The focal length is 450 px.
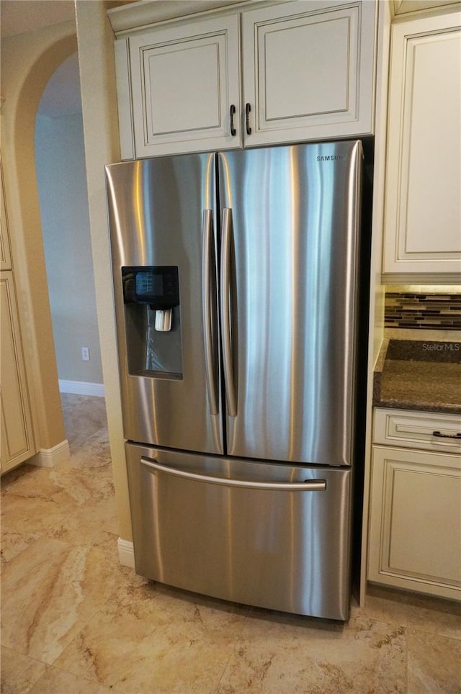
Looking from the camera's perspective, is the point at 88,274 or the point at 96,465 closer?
the point at 96,465

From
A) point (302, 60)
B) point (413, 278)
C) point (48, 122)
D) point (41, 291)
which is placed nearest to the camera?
point (302, 60)

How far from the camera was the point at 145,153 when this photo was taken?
1.67m

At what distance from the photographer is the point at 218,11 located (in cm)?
147

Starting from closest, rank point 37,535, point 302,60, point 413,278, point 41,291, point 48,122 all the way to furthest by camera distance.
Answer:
point 302,60
point 413,278
point 37,535
point 41,291
point 48,122

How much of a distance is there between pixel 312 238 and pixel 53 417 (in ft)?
7.61

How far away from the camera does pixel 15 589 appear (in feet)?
6.59

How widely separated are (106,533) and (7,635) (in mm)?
653

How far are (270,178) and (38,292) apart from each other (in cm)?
196

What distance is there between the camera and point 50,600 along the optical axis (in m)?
1.95

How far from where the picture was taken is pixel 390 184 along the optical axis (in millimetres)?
1733

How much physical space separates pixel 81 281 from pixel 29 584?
114 inches

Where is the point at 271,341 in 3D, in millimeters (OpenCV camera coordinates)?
(136, -18, 1512)

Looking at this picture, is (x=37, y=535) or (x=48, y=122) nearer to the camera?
(x=37, y=535)

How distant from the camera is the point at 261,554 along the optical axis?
1694 millimetres

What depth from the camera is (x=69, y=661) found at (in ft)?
5.40

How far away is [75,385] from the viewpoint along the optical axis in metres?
4.61

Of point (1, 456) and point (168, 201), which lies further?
point (1, 456)

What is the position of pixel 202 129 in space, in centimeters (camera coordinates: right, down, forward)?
(-10, -75, 157)

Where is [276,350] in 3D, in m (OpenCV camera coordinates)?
(0.16, 0.01, 1.51)

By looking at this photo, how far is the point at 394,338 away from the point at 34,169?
2.31 metres

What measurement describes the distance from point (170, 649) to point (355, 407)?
1130mm

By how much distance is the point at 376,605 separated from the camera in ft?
6.04
